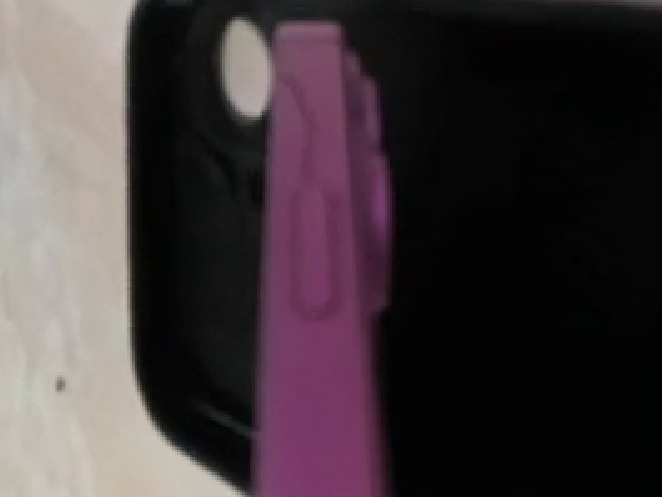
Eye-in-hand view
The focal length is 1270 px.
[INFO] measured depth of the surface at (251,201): 190 mm
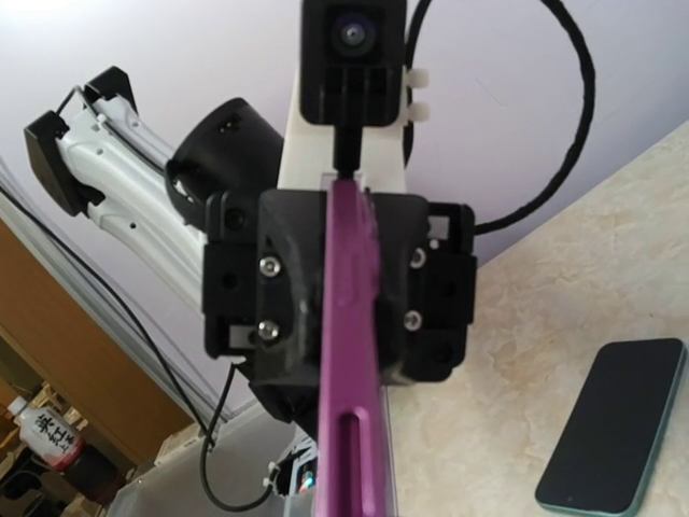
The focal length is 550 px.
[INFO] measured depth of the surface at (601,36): 604 mm
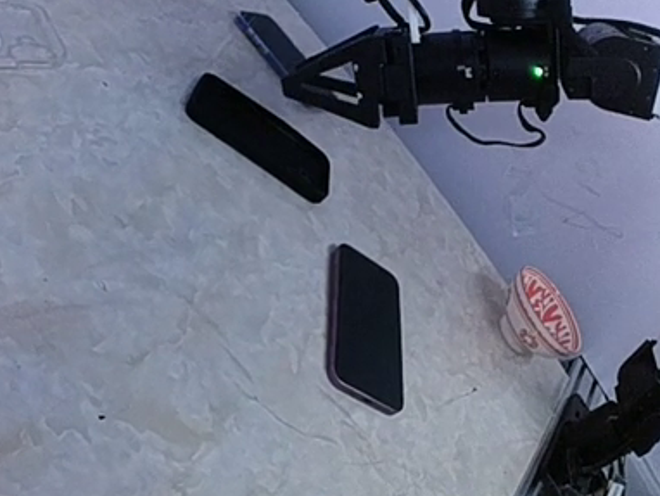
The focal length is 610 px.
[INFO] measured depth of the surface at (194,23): 612 mm
